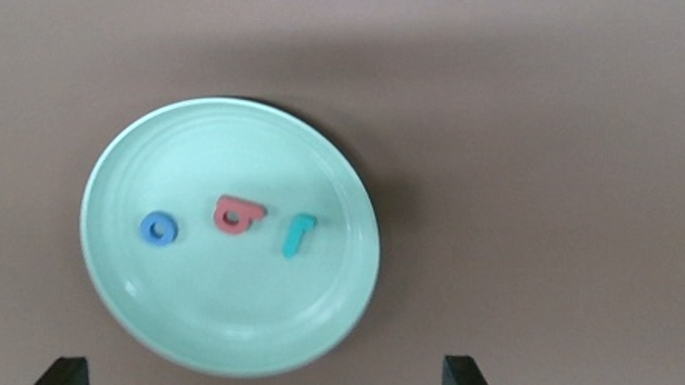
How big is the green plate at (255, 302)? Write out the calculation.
Physical size ≈ 19.7 cm
Opposite edges: (82, 237), (378, 237)
Apparent size = 378 − 82 = 296 px
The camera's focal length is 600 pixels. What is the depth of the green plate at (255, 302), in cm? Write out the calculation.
Distance = focal length × physical size ÷ apparent size = 600 × 19.7 ÷ 296 = 39.9 cm
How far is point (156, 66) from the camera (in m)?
0.390
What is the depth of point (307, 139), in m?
0.378
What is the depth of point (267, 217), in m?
0.407
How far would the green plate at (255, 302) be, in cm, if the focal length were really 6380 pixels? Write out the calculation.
Distance = focal length × physical size ÷ apparent size = 6380 × 19.7 ÷ 296 = 424.6 cm
